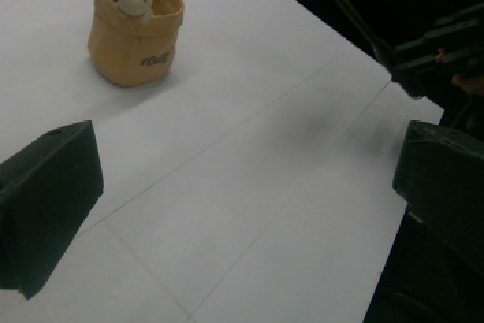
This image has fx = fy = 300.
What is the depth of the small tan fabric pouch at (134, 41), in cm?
28.3
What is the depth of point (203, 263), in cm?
22.5
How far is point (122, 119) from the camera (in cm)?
27.6
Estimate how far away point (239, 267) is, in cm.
23.3
